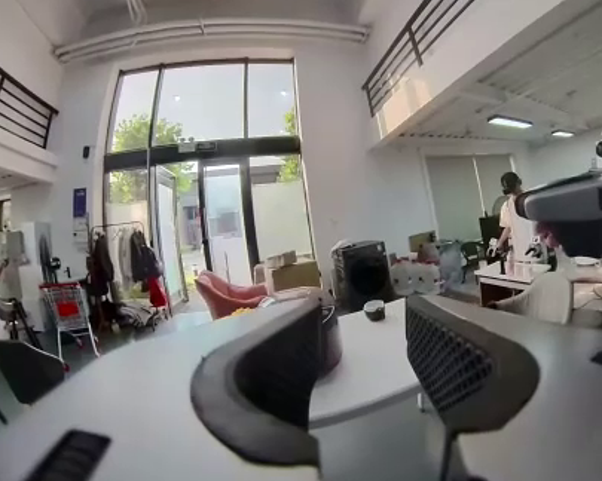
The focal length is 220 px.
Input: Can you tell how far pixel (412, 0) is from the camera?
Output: 1.77 m
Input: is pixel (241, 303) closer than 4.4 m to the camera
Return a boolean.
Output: true
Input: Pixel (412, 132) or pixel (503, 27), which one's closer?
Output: pixel (503, 27)
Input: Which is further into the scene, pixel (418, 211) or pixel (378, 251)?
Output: pixel (418, 211)
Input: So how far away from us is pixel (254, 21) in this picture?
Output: 2.88 m
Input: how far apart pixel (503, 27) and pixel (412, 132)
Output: 2.81 m
